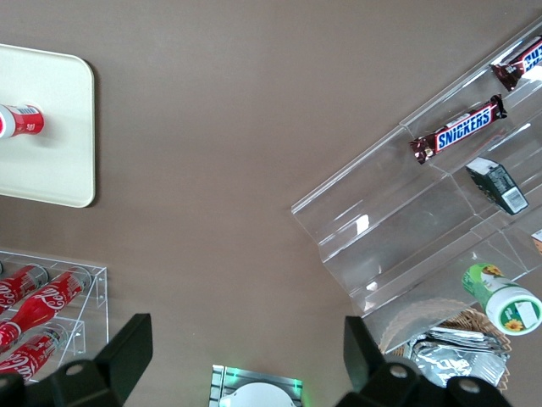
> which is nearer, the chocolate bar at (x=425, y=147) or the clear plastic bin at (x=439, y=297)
the chocolate bar
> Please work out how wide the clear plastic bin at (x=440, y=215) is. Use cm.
10.0 cm
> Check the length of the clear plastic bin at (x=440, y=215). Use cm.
26.2 cm
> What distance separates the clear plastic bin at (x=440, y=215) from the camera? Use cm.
59.1 cm
